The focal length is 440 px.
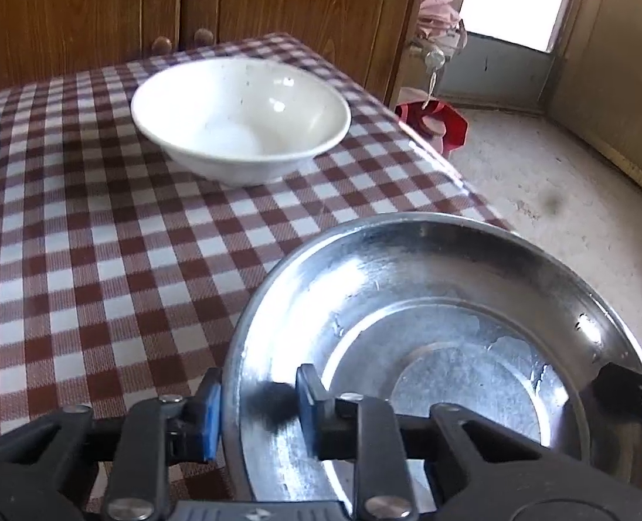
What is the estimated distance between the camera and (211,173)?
260 millimetres

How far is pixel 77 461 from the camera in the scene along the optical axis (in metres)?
0.067

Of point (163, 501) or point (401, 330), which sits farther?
point (401, 330)

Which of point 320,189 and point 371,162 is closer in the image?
point 320,189

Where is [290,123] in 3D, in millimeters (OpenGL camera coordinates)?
(-22, 105, -324)

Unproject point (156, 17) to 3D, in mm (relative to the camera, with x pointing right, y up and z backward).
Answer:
(-208, 330, -489)

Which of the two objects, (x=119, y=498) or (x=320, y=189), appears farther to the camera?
(x=320, y=189)

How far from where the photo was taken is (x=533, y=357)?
0.200 meters

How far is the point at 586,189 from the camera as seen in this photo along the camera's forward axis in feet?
4.764

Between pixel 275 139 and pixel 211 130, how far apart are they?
5.1 cm

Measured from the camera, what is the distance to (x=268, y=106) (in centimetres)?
33.2

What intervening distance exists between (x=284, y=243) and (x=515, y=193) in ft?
3.964

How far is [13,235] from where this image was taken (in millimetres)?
221

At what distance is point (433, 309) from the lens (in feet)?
0.691

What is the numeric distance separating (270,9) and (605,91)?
5.894 feet

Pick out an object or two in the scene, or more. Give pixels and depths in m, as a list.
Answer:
- wide white bowl [240, 114]: 0.333 m
- steel plate [438, 302]: 0.213 m
- checked table [58, 290]: 0.202 m

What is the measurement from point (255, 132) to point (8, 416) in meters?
0.265

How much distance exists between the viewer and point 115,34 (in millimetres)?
479
